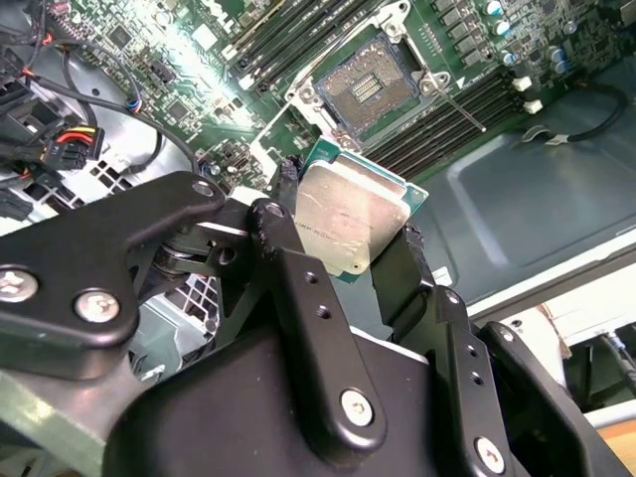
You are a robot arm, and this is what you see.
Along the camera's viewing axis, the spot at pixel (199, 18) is 26 cm out.
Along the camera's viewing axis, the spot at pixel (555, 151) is 26 cm out.
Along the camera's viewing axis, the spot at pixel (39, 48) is 26 cm out.
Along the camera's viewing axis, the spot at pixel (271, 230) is 10 cm out.
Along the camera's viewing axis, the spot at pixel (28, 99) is 24 cm out.
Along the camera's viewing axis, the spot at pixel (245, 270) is 11 cm out.
